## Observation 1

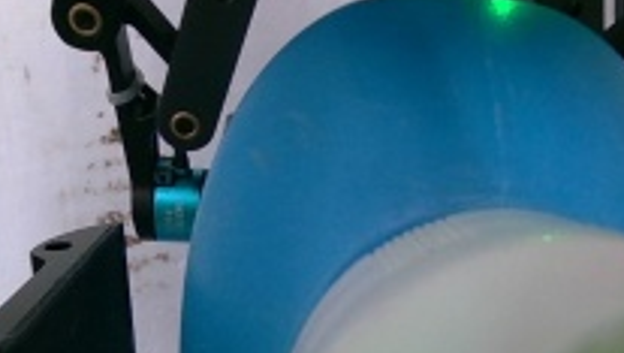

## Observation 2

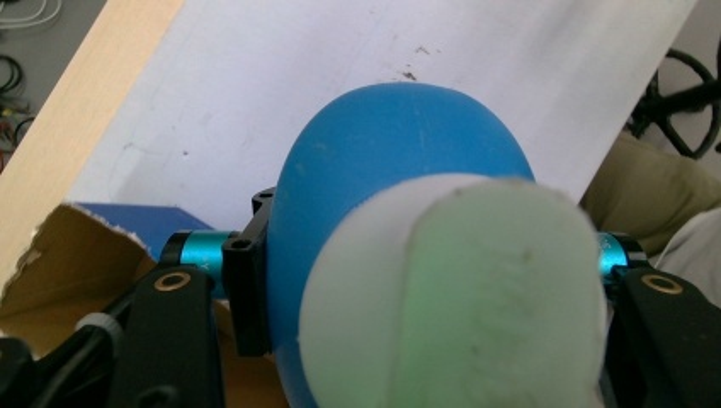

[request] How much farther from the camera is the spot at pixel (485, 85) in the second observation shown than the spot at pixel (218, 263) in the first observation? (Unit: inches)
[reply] 13.4 inches.
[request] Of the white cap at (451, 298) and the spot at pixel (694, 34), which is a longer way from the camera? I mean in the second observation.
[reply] The spot at pixel (694, 34).
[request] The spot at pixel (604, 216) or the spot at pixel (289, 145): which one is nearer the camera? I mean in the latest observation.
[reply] The spot at pixel (289, 145).
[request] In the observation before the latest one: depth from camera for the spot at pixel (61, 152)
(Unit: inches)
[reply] Approximately 10.9 inches.
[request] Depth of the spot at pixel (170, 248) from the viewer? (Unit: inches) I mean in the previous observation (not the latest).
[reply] Approximately 10.8 inches.
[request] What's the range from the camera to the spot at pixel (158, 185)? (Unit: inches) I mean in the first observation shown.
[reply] Approximately 5.0 inches.
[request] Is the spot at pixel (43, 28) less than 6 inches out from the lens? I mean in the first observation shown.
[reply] No.
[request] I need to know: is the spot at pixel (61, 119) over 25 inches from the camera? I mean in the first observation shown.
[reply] No.
